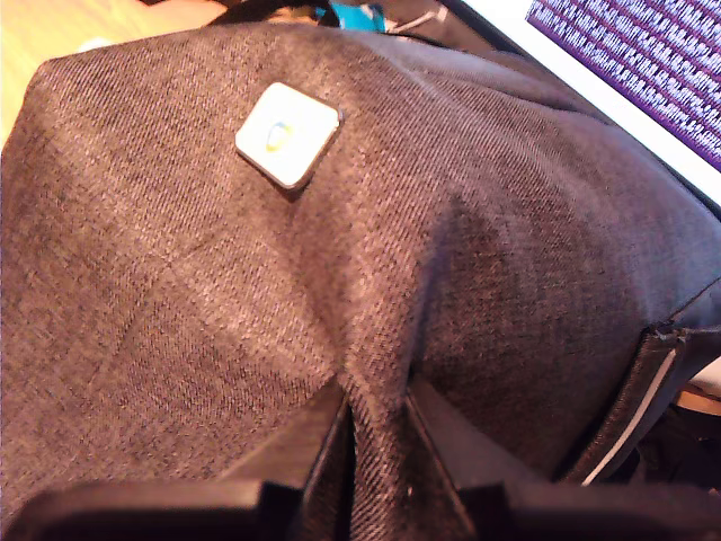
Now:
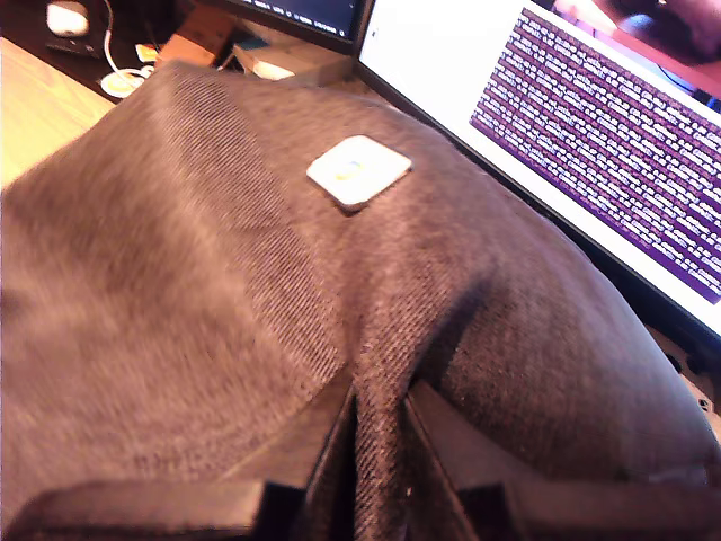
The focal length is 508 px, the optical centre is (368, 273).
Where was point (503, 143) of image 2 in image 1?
[563, 44]
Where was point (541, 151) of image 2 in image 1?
[606, 52]
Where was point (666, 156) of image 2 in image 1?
out of view
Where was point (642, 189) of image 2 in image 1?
[720, 96]
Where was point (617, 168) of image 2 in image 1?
[694, 71]
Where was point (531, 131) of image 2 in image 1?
[596, 28]
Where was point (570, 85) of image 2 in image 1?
out of view
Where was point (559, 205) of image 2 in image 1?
[621, 116]
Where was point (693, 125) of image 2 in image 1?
out of view
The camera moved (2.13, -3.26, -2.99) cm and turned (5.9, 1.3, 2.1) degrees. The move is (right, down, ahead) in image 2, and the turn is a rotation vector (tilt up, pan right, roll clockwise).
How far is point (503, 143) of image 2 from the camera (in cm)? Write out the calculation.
Match in image 1: (563, 44)
Lens distortion: small
Without the rotation = (563, 44) rotated by (-5.9, -1.3, -2.1) degrees = (535, 100)
Disparity in y = 100 − 143 = -43 px
Pixels from centre = 100 − 273 = -173 px
Depth = (focal length × move down − pixels from centre × move ahead) ÷ disparity = (508 × (-3.26) − (-173) × (-2.99)) ÷ (-43) = (-1656.08 − 517.27) ÷ (-43) = -2173.35 ÷ (-43) = 50.5 cm
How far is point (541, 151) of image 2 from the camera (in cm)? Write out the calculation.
Match in image 1: (606, 52)
Lens distortion: small
Without the rotation = (606, 52) rotated by (-5.9, -1.3, -2.1) degrees = (576, 106)
Disparity in y = 106 − 151 = -45 px
Pixels from centre = 106 − 273 = -167 px
Depth = (focal length × move down − pixels from centre × move ahead) ÷ disparity = (508 × (-3.26) − (-167) × (-2.99)) ÷ (-45) = (-1656.08 − 499.33) ÷ (-45) = -2155.41 ÷ (-45) = 47.9 cm
